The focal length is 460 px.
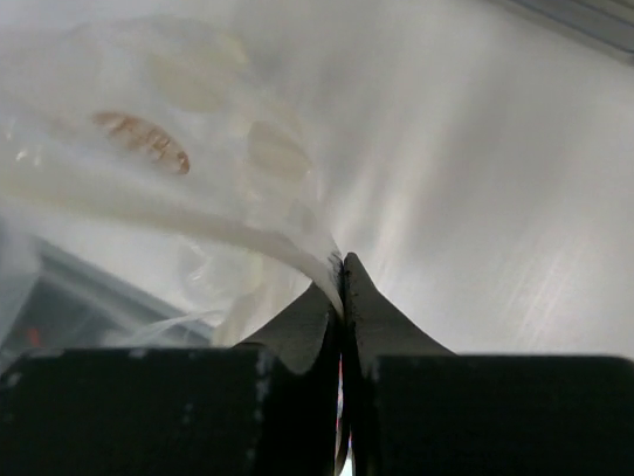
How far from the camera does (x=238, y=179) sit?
0.351m

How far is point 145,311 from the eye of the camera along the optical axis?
1.305ft

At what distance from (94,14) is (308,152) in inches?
8.38

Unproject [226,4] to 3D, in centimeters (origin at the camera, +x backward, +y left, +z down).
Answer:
(-34.4, 6.7, -17.5)

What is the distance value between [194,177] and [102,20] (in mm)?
149

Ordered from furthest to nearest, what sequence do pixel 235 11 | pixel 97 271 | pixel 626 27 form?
pixel 97 271
pixel 235 11
pixel 626 27

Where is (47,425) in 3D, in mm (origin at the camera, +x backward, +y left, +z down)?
(-42, 24, 17)

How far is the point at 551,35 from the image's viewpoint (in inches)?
11.16

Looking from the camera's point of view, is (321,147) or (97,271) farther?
(97,271)

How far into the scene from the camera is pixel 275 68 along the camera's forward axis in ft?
1.109

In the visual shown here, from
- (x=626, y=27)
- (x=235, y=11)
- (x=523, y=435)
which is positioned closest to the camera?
(x=523, y=435)

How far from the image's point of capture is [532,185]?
29.6 cm

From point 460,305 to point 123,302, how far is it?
11.11 inches

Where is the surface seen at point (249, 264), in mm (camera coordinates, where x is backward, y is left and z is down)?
(-363, 52, 21)

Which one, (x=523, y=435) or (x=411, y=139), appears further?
(x=411, y=139)

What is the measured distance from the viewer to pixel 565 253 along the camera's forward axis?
294 mm

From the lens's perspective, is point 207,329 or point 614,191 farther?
point 207,329

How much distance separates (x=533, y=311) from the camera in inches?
11.94

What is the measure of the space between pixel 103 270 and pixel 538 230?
13.93 inches

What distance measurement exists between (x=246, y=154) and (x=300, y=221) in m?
0.066

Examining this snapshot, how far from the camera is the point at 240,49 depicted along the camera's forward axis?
0.344 m

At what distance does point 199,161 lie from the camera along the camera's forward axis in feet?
1.193

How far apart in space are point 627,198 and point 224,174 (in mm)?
281
